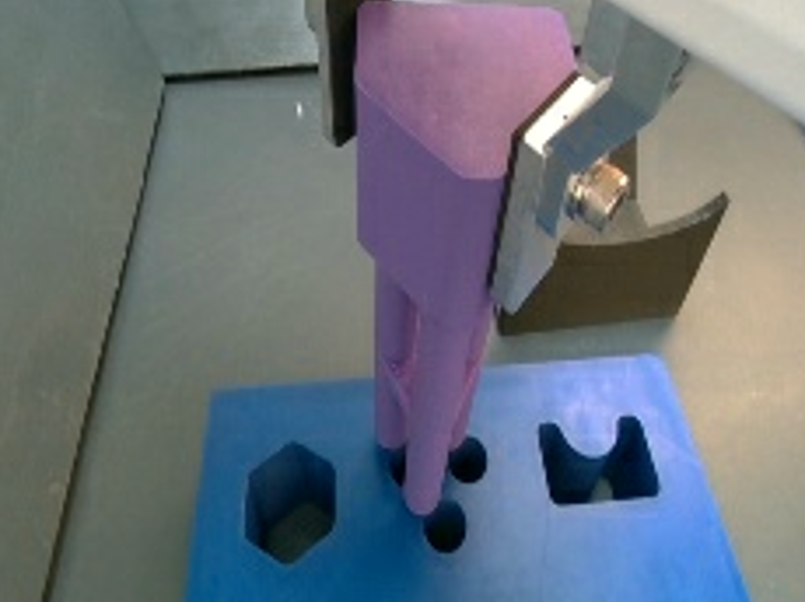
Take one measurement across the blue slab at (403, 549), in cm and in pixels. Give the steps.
True size ≈ 22.3 cm
Endpoints: (194, 549), (729, 549)
Apparent size = 729 − 194 = 535 px
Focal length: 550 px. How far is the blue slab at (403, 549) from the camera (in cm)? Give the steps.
Depth = focal length × true size ÷ apparent size = 550 × 22.3 ÷ 535 = 22.9 cm
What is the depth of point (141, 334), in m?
0.34
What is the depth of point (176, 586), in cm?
26.8
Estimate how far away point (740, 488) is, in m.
0.29
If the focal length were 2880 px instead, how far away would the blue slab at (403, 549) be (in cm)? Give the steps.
Depth = focal length × true size ÷ apparent size = 2880 × 22.3 ÷ 535 = 120.0 cm
